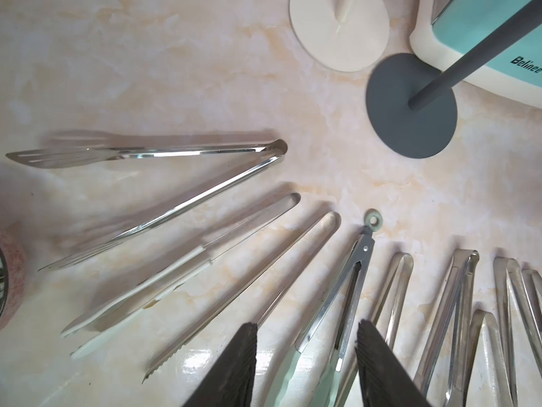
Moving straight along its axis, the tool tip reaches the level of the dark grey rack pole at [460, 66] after 209 mm.
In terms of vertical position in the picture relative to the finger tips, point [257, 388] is further down.
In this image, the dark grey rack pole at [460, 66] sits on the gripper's right.
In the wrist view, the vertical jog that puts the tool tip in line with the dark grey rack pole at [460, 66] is 96 mm up.
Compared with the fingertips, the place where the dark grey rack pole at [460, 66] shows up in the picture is higher.
